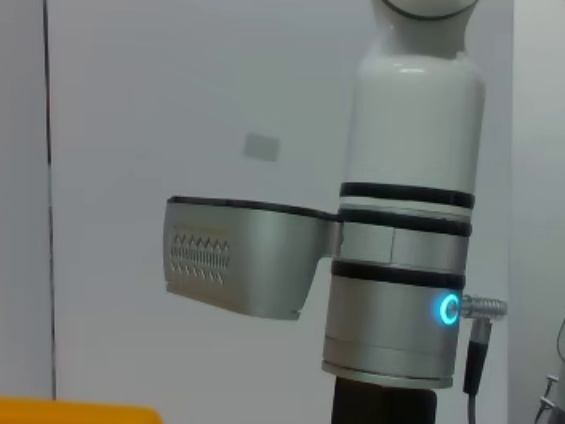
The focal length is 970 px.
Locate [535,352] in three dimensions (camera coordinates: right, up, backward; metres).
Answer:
(0.648, -0.364, -2.550)

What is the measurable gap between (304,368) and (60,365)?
23.1cm

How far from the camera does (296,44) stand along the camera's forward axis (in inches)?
32.46

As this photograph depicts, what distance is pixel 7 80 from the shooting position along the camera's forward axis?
0.813m

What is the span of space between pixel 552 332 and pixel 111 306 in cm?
188.0

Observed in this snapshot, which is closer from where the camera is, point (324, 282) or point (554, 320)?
point (324, 282)

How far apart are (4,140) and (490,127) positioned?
39.8cm

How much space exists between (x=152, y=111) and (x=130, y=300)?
6.72 inches

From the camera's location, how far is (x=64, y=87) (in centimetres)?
87.1

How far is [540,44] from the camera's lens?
250.3cm

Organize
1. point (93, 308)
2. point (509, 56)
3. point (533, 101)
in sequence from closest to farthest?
point (509, 56) → point (93, 308) → point (533, 101)

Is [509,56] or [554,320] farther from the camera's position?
[554,320]

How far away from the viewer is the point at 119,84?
860 millimetres

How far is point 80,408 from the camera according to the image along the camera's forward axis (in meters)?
0.515

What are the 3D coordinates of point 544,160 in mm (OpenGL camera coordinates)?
(659, 128, -2514)

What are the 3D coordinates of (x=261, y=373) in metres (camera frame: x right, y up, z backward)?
(-0.018, -0.141, -0.846)

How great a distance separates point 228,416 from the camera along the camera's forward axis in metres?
0.855

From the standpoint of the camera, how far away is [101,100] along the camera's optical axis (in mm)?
865

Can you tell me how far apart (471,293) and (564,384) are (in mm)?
1273

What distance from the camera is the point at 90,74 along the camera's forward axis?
2.841ft

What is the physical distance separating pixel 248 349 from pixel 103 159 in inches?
8.44

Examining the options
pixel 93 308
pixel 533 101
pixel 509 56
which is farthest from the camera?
pixel 533 101

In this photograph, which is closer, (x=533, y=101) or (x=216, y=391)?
(x=216, y=391)
